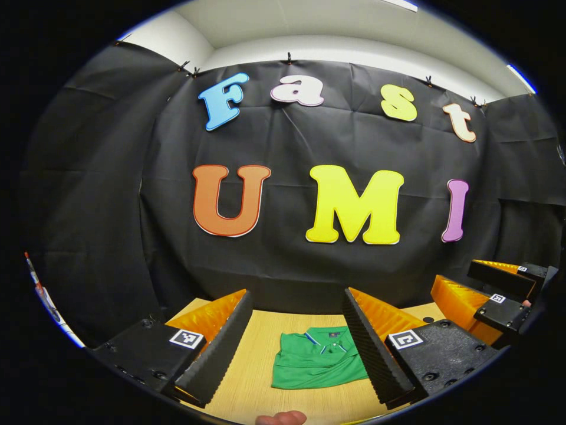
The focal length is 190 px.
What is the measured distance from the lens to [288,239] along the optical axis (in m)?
0.628

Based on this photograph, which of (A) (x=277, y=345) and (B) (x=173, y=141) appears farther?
(B) (x=173, y=141)

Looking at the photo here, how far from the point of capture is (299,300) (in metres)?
0.622

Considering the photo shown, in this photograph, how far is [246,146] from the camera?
664mm

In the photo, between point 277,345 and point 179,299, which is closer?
point 277,345

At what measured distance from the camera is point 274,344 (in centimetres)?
42.9

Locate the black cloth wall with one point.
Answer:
[102,206]

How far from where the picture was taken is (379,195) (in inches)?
23.36

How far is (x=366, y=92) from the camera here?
0.604m

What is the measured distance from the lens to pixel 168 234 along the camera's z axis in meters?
0.642

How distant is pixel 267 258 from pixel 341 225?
28.4cm

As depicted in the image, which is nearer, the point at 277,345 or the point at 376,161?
the point at 277,345

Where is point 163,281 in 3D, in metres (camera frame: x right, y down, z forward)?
(-0.529, 0.332, 0.642)

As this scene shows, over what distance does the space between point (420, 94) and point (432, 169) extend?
0.503 meters

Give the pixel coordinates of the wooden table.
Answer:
[255,366]

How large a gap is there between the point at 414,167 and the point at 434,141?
0.653ft

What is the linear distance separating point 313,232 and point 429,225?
1.460 feet

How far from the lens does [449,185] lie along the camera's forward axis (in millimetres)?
523

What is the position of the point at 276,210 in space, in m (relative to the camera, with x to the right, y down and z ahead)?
(-0.023, -0.008, 0.635)
